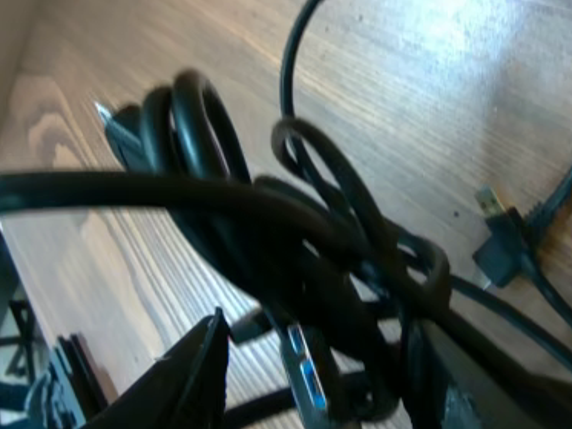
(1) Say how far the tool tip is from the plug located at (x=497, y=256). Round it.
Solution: 17 centimeters
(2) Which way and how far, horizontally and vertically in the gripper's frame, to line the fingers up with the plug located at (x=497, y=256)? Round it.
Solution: right: 8 centimeters, then down: 7 centimeters
